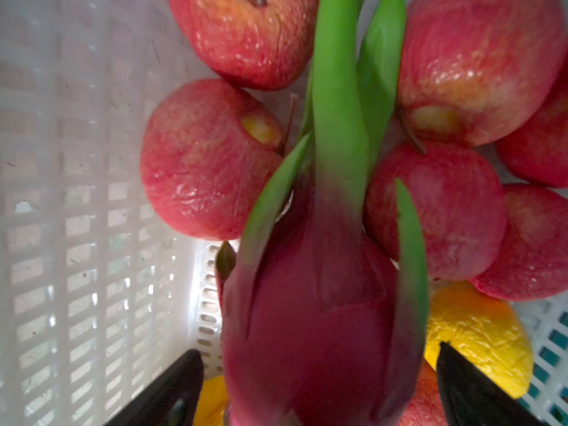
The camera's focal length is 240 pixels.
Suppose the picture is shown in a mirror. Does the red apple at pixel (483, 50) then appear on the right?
no
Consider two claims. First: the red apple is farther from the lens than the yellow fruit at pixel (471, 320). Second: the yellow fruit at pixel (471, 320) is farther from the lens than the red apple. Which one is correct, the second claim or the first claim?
the second claim
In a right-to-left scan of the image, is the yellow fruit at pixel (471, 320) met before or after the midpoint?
before
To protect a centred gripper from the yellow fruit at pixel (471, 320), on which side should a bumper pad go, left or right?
right
